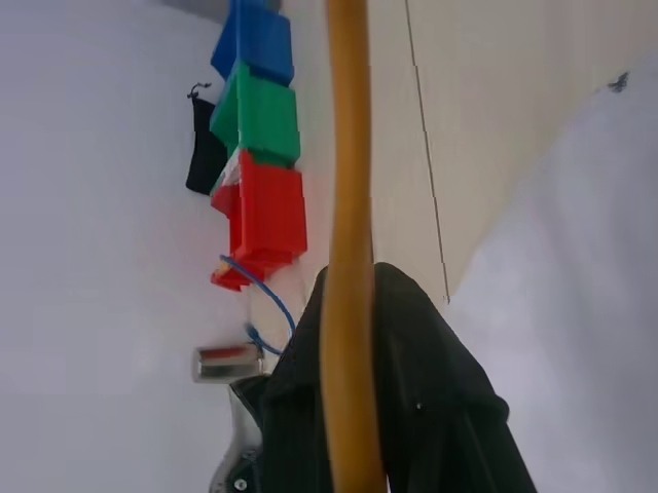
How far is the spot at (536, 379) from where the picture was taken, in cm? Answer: 18.1 centimetres
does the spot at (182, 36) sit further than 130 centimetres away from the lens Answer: no
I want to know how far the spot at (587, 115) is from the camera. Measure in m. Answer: 0.170 metres
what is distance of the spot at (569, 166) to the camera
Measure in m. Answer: 0.171 metres
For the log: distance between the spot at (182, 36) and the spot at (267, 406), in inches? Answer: 33.4 inches
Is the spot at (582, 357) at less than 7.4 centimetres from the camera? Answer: no
